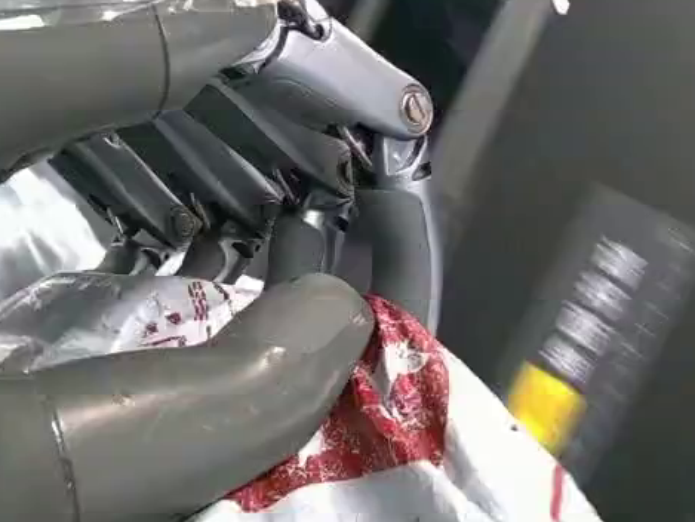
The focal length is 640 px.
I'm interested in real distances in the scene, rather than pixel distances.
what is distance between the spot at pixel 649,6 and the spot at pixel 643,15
4mm
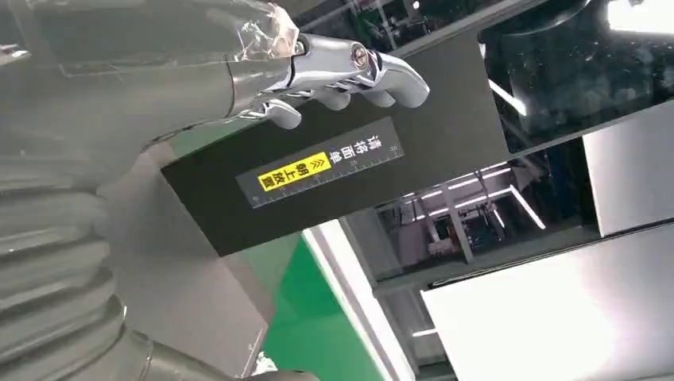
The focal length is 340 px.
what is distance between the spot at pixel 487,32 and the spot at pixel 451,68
45mm
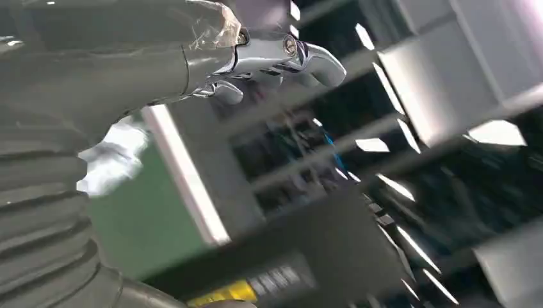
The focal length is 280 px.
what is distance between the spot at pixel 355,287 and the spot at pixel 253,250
142mm
